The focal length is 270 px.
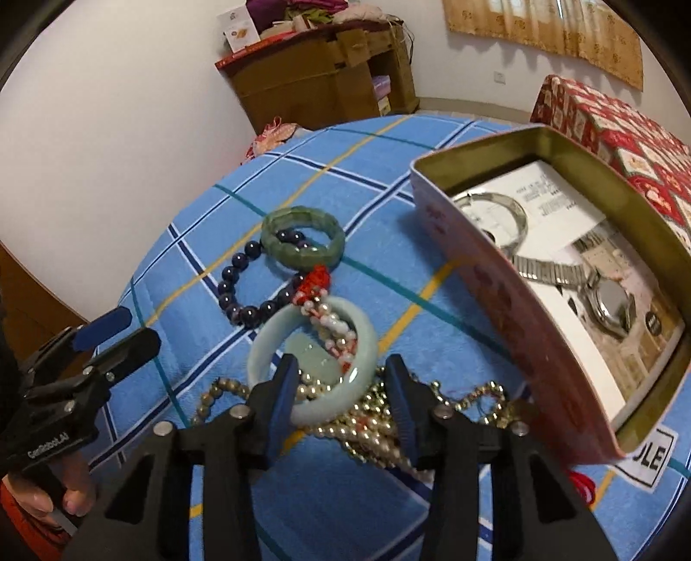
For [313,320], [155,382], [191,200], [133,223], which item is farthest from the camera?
[191,200]

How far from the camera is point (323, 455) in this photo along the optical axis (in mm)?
112

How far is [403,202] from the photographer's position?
7.61 inches

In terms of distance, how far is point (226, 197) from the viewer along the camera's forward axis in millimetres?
266

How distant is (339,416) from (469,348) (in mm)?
73

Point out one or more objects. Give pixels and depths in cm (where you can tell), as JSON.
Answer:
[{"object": "red-knotted bead string", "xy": [321, 292]}, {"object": "wristwatch", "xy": [605, 297]}, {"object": "pale jade bangle", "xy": [311, 353]}, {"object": "silver bangle", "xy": [496, 215]}, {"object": "open pink tin", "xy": [510, 302], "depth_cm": 9.9}]

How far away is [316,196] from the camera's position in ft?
0.739

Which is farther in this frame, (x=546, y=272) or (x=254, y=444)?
(x=546, y=272)

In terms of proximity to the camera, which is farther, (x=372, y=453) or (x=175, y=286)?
(x=175, y=286)

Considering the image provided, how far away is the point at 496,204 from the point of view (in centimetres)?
16.3

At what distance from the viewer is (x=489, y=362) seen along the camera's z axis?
0.378 ft

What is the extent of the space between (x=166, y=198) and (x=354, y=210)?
1.091m

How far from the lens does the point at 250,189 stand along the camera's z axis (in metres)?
0.262

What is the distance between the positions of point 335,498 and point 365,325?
87mm

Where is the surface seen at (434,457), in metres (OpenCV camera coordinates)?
(0.028, 0.046, 0.062)

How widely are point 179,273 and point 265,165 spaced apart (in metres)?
0.162

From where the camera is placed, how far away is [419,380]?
0.122 meters

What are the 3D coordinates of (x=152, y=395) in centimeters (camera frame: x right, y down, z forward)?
(-13.9, 7.6, 15.3)
